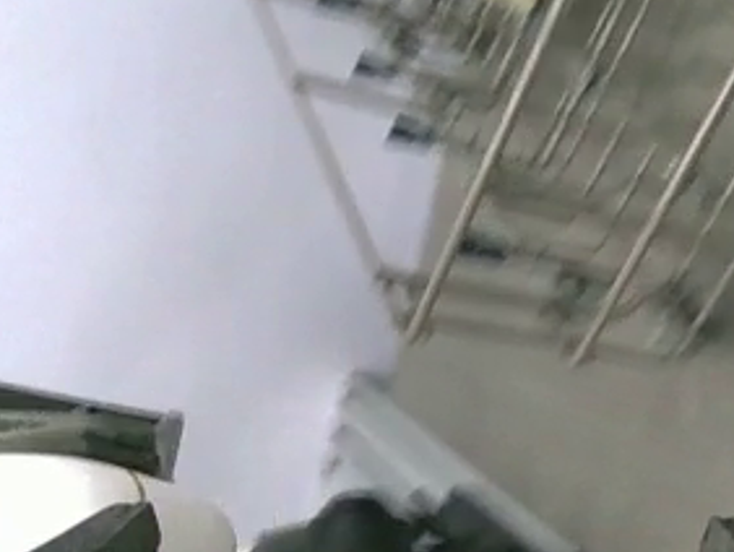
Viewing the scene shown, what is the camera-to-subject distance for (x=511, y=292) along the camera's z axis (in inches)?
24.10

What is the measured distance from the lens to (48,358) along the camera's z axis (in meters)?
0.732

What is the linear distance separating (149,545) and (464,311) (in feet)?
1.729

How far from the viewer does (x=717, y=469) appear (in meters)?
0.425

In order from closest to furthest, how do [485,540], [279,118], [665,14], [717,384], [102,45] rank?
[717,384] → [665,14] → [485,540] → [102,45] → [279,118]

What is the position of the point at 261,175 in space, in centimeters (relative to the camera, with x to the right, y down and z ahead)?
(-7.5, -7.0, 75.8)

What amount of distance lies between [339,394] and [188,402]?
11.9cm

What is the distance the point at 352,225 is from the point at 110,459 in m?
0.575

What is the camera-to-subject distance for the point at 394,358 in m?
0.818

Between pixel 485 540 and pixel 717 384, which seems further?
pixel 485 540

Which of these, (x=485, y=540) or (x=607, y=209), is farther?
(x=485, y=540)

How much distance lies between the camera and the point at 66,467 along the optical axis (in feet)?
0.610

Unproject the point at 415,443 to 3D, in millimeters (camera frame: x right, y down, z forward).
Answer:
(33, 114, 686)

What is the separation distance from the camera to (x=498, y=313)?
624 mm

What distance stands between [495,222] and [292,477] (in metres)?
0.294

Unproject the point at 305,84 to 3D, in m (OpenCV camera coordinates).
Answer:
(-0.041, -0.132, 0.744)

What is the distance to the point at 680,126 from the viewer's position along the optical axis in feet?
1.603

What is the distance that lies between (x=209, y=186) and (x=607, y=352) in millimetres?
346

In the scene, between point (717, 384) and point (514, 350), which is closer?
point (717, 384)

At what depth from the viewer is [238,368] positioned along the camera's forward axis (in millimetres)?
781

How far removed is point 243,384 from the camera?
2.622 feet

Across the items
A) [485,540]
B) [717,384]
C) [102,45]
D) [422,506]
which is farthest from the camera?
[102,45]

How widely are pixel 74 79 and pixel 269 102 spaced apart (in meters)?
0.131
